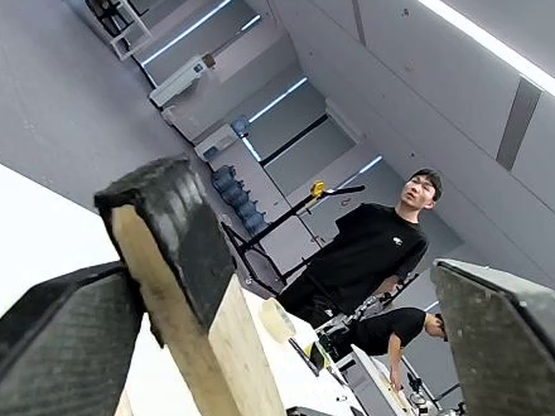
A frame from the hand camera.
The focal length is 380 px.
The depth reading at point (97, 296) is 7.4 centimeters.
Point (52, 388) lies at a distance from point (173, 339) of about 3.1 centimeters.
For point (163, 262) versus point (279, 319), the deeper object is point (279, 319).
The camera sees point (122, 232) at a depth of 8.2 centimeters.
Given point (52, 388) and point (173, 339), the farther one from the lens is point (173, 339).
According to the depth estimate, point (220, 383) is 9.5 centimeters from the camera.
